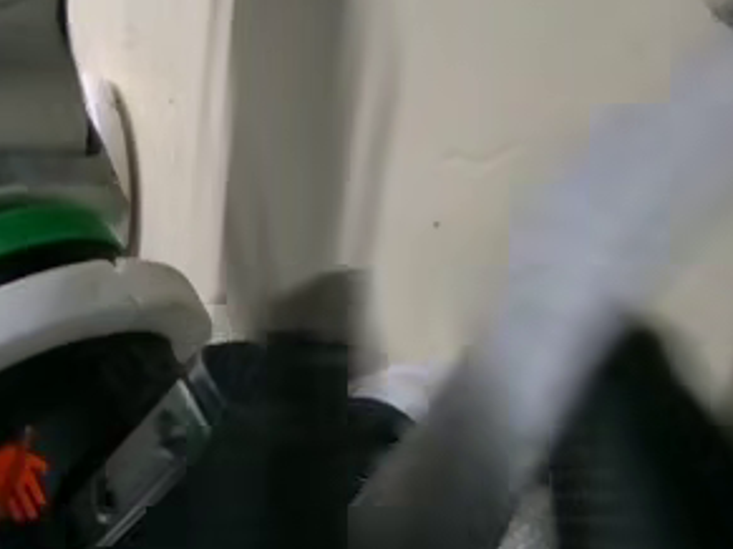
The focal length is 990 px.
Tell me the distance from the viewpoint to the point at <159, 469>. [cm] Roughly 13.8 cm.
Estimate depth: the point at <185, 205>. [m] Close to 0.292 m.
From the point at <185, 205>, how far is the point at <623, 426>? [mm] Roughly 234 mm.
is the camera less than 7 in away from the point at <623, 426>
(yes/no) Yes
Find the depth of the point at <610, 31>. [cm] About 13.1 cm from the camera.
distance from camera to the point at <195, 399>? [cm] Approximately 13.3 cm.
